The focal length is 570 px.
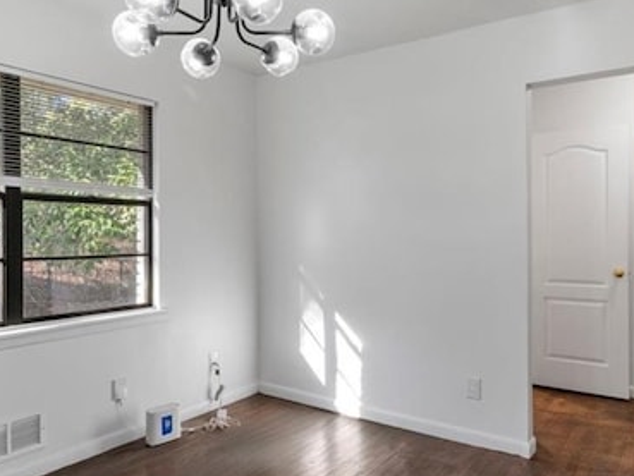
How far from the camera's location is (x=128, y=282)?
12.3 ft

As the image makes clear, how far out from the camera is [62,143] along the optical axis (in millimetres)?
3325

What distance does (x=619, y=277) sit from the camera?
4352 mm

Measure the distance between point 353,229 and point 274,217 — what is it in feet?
2.49

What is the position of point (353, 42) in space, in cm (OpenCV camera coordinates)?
(24, -132, 375)

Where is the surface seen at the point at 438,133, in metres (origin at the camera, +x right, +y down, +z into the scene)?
(0.79, -0.68, 3.64)

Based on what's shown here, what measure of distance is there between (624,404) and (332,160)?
2835 mm

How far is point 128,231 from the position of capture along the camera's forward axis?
12.2 feet

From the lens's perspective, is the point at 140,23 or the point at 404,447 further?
the point at 404,447

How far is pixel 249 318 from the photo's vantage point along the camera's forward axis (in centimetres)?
457

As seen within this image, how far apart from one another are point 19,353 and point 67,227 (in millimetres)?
755

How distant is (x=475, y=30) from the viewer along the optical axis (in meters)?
3.48

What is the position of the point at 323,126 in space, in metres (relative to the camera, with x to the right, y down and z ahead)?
(0.05, -0.84, 4.21)

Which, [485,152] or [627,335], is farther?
[627,335]

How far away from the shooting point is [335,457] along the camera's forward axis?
338 centimetres

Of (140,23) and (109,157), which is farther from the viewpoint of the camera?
(109,157)

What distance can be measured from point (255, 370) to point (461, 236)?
207 cm

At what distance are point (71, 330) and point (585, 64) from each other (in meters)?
3.28

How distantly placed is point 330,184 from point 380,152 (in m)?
0.48

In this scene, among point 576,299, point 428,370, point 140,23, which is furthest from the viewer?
point 576,299

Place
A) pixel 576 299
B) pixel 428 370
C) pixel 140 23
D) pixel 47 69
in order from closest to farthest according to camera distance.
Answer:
pixel 140 23 < pixel 47 69 < pixel 428 370 < pixel 576 299

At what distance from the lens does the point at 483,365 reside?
3.51 m

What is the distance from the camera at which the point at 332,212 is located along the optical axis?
13.7 ft
